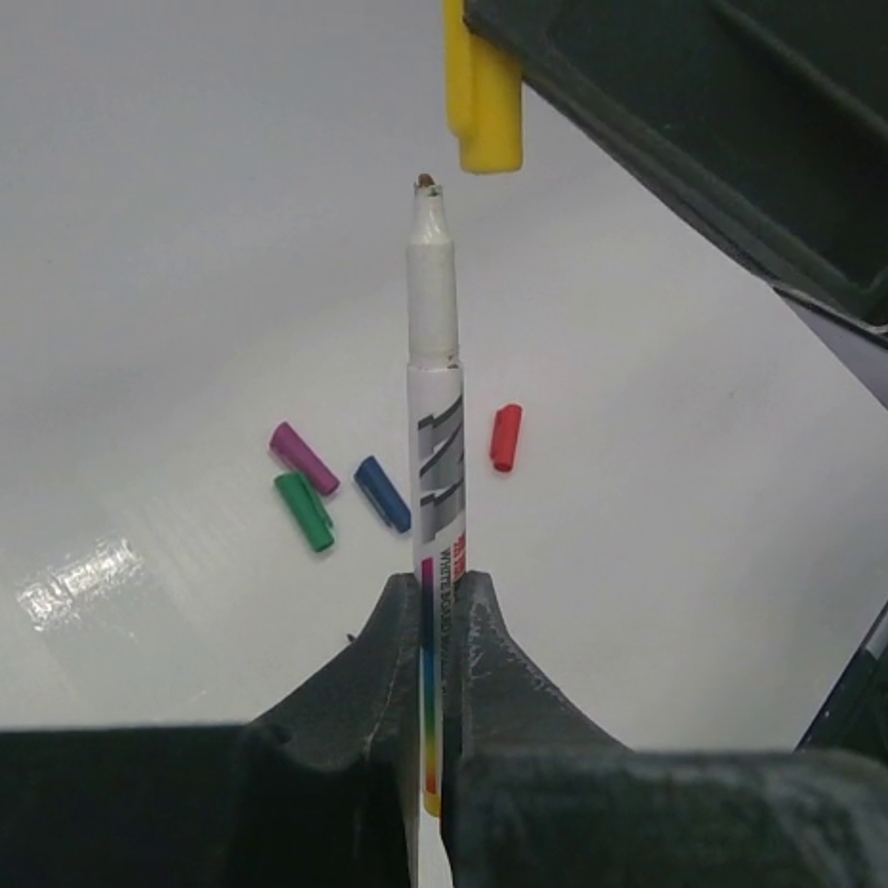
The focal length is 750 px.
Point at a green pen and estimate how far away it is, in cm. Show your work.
Position in the image: (304, 501)
Edges: (287, 475), (330, 547)
Apparent size = sqrt((330 - 287)**2 + (547 - 475)**2) = 84 px
Actual size ~ 4.1 cm
Distance = focal length * actual size / apparent size = 750 * 4.1 / 84 = 36.6 cm
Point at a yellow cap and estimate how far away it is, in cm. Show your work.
Position in the image: (482, 75)
Edges: (448, 87), (520, 85)
Apparent size = sqrt((520 - 448)**2 + (87 - 85)**2) = 72 px
Actual size ~ 1.2 cm
Distance = focal length * actual size / apparent size = 750 * 1.2 / 72 = 12.5 cm
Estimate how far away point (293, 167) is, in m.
0.468
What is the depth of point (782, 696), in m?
0.417
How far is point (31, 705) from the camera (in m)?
0.278
